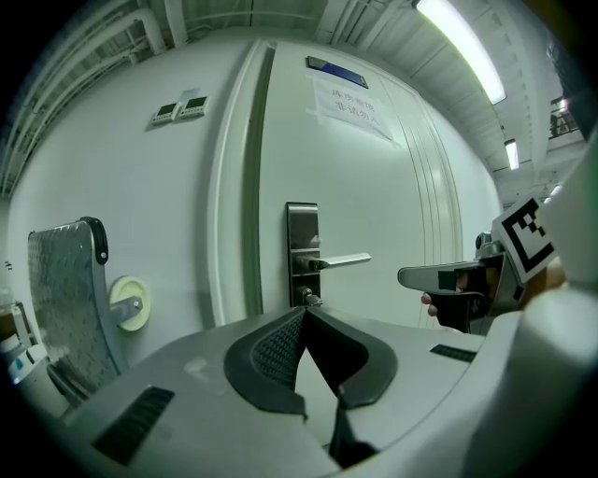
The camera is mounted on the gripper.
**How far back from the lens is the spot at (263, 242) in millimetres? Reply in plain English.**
The depth of the spot at (263, 242) is 282 millimetres.

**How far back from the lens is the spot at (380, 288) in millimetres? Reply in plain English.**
The depth of the spot at (380, 288) is 354 millimetres.

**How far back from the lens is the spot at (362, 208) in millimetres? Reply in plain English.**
The depth of the spot at (362, 208) is 347 millimetres.

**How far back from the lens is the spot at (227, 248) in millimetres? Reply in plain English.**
The depth of the spot at (227, 248) is 273 millimetres.

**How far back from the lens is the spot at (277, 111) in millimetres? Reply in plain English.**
The depth of the spot at (277, 111) is 299 millimetres.

